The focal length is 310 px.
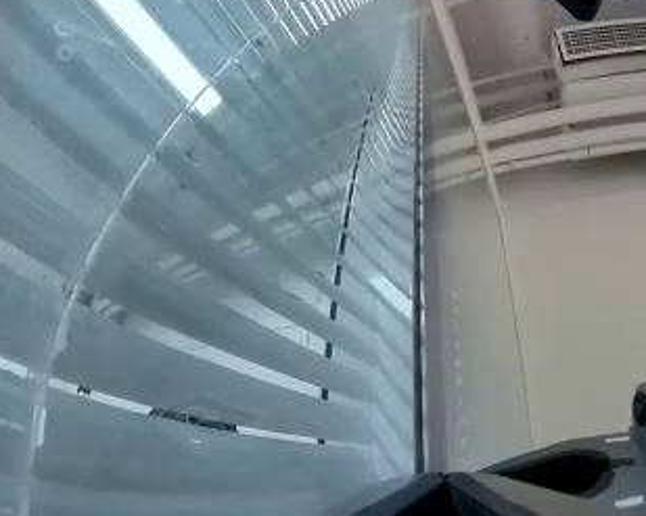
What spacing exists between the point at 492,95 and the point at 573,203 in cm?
76.2

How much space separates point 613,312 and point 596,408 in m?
0.472

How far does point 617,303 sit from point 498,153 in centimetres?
93.7

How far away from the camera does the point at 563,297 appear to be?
120.7cm

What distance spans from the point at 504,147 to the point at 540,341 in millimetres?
959

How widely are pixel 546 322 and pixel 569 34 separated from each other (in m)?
1.381

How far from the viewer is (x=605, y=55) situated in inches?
37.80

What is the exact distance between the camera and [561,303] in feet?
3.940

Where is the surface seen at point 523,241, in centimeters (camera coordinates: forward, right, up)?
(147.7, 106.2, 12.1)

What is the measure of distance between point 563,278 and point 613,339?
398mm

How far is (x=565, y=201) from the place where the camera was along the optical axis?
1.430 metres

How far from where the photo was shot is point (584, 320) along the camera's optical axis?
1096mm

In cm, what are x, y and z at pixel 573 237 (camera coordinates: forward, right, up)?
(130.8, 128.0, 15.5)

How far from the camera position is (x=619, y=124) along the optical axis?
105.0cm

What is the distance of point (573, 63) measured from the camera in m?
1.051

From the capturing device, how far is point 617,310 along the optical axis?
39.89 inches

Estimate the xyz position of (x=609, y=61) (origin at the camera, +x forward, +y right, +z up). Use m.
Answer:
(0.965, 1.200, 0.997)

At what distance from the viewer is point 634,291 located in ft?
3.268
